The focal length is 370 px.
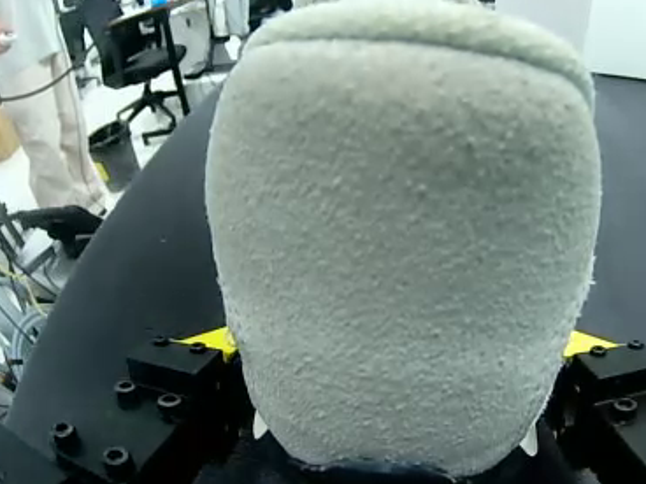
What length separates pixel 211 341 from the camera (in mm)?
95

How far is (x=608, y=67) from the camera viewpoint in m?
0.295

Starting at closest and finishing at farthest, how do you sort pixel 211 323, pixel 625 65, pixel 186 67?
1. pixel 211 323
2. pixel 625 65
3. pixel 186 67

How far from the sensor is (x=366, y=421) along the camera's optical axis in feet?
0.207

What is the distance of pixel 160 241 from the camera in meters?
0.196

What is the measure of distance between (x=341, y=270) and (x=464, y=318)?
0.065 feet

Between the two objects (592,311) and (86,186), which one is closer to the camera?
(592,311)

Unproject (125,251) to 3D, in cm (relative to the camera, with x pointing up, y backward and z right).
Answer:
(-0.9, -19.4, -11.5)

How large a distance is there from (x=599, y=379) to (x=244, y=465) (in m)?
0.107

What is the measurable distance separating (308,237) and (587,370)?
66mm

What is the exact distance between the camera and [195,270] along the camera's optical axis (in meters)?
0.177

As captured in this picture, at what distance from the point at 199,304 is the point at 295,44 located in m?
0.138

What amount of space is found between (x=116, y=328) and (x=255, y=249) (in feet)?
0.456

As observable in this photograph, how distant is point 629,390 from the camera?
5.6 centimetres

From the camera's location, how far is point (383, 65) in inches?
1.69

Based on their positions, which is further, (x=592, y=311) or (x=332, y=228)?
(x=592, y=311)

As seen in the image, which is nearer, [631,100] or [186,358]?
[186,358]

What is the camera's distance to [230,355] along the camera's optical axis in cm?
8.9

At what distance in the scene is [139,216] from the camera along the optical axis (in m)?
0.216

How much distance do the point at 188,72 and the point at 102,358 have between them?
2.015 meters

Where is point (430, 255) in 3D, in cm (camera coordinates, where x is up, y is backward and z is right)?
(-0.2, -5.0, 1.5)

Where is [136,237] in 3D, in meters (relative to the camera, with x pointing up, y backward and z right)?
(-0.001, -0.201, -0.112)

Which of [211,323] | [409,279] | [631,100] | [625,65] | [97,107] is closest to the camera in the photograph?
[409,279]
